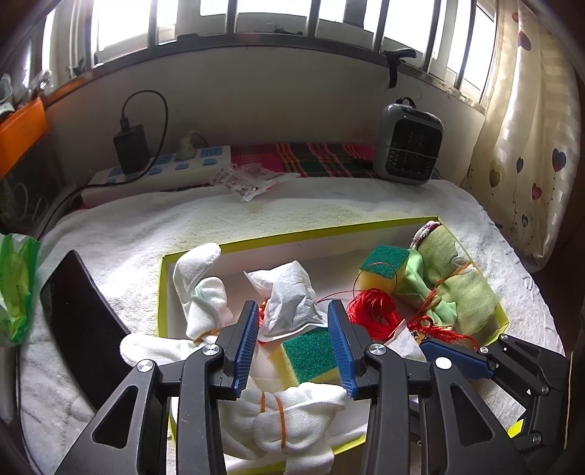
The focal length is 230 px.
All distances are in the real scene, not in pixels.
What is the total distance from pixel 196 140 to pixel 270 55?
19.4 centimetres

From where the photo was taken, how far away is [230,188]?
24.8cm

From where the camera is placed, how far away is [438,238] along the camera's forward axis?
17.2 centimetres

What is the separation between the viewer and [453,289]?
15.6cm

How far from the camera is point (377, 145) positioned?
313 millimetres

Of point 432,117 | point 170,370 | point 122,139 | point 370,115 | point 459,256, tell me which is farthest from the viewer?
point 370,115

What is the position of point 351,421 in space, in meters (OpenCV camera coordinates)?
(0.040, 0.114, 0.113)

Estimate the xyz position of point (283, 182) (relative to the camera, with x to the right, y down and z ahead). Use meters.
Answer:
(-0.011, -0.086, 0.283)

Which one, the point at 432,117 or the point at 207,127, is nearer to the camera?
the point at 432,117

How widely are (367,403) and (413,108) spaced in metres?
0.378

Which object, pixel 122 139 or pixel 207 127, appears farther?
pixel 207 127

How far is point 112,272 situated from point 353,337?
0.217 m

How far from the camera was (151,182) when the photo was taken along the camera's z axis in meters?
0.256

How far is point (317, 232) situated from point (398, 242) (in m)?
0.099

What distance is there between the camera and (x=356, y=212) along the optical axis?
9.87 inches

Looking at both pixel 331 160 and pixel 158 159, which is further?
pixel 331 160

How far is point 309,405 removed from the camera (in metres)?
0.085

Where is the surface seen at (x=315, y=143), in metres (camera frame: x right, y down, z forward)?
(0.048, -0.210, 0.416)

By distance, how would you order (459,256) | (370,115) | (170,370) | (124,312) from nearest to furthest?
(170,370)
(124,312)
(459,256)
(370,115)

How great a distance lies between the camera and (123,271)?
16.8 cm

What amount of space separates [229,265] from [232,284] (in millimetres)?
16

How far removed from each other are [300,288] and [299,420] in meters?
0.076

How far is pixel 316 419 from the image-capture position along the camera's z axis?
0.083 meters
